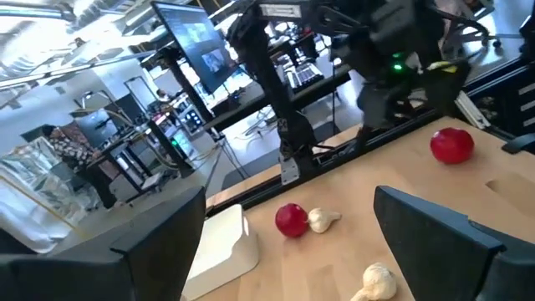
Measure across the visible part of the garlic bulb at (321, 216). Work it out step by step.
Real size ≈ 4.5 cm
Edge pixels: (314, 208), (330, 226)
Size in the image = √((330 - 314)² + (226 - 208)²) = 24 px
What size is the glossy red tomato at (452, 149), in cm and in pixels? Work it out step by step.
Real size ≈ 6.5 cm
Edge pixels: (452, 128), (452, 163)
Size in the image = 163 - 128 = 35 px
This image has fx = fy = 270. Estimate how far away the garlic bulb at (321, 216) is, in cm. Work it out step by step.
Depth = focal length × real size / size in the image = 270 × 4.5 / 24 = 50.6 cm
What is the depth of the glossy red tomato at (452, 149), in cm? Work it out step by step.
Depth = focal length × real size / size in the image = 270 × 6.5 / 35 = 50.1 cm
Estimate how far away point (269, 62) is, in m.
0.604
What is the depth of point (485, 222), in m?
0.384
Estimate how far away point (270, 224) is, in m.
0.653
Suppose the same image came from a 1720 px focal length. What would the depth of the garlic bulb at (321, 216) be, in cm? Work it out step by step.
Depth = focal length × real size / size in the image = 1720 × 4.5 / 24 = 322.5 cm
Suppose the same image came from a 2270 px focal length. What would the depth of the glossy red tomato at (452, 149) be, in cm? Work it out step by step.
Depth = focal length × real size / size in the image = 2270 × 6.5 / 35 = 421.6 cm
